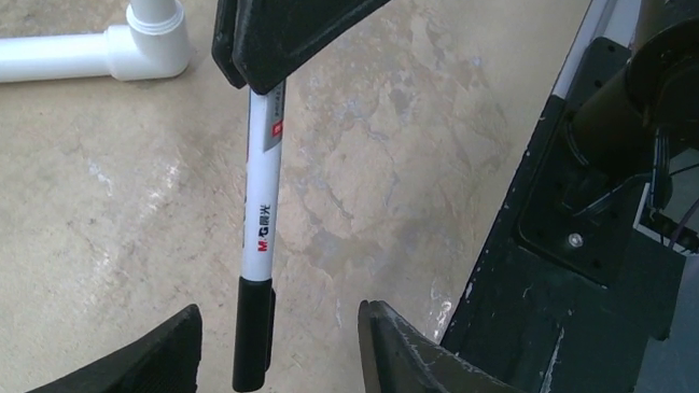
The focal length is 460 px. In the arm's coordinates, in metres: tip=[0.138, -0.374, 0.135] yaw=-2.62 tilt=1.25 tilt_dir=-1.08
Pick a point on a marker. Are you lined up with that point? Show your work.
Marker: at (256, 302)
Spot straight below the gripper: (277, 361)
Gap right in the picture ≈ -0.009 m
Gap up in the picture ≈ 0.002 m
Picture right, in the arm's axes = (cos(yaw), sin(yaw)) = (cos(-2.62), sin(-2.62)) = (-0.867, -0.498)
Picture up, in the arm's axes = (-sin(yaw), cos(yaw)) = (0.498, -0.867)
Move = gap right × picture right + gap up × picture up = -0.009 × (-0.867, -0.498) + 0.002 × (0.498, -0.867) = (0.009, 0.003) m
Target = tip + move = (0.138, -0.374) + (0.009, 0.003) = (0.147, -0.371) m
Distance to move = √(0.009² + 0.003²) = 0.009 m
Lined up (within 0.02 m)? 0.009 < 0.02, so yes
